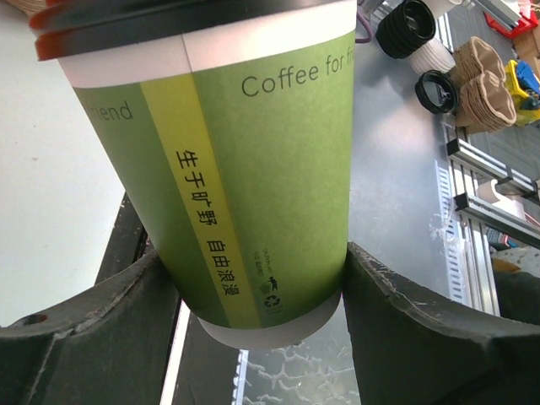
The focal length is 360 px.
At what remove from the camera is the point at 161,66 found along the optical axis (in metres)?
0.065

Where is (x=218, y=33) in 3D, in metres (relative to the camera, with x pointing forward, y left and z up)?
(0.062, 0.009, 0.029)

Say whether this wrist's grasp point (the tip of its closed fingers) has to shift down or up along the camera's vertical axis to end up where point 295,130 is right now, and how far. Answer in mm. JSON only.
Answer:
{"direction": "up", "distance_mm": 34}

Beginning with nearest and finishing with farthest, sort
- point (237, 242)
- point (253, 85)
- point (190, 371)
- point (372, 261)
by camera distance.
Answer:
point (253, 85), point (237, 242), point (372, 261), point (190, 371)

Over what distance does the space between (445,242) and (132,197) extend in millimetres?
623

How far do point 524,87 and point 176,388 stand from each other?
301.1 centimetres

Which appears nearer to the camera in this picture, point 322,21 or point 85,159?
point 322,21

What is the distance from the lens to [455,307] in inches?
3.18

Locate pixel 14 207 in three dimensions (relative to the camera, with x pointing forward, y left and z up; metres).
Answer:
(0.319, 0.230, -0.005)

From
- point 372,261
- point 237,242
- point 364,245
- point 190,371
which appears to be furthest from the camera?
point 364,245

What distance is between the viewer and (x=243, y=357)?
37.0 centimetres

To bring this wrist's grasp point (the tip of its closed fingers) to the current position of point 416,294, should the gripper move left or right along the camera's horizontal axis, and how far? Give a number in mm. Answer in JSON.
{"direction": "right", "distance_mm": 40}

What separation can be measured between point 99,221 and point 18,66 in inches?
7.20

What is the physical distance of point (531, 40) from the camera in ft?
10.400

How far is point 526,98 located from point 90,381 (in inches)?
122.76

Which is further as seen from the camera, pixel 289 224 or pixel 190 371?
pixel 190 371

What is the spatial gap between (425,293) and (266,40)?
7.0cm

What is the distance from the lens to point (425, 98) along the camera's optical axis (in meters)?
0.729

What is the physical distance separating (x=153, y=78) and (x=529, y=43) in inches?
160.58

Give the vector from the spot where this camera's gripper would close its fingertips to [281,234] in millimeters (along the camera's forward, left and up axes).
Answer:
(-57, -7, 10)

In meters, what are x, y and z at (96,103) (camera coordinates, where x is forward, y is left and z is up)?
(0.075, 0.036, 0.021)

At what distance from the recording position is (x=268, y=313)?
108 millimetres

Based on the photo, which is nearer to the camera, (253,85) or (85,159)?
(253,85)

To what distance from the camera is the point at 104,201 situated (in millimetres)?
362

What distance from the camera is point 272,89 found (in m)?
0.070

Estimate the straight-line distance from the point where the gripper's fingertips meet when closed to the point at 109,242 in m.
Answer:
0.254

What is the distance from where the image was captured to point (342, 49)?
0.252 ft
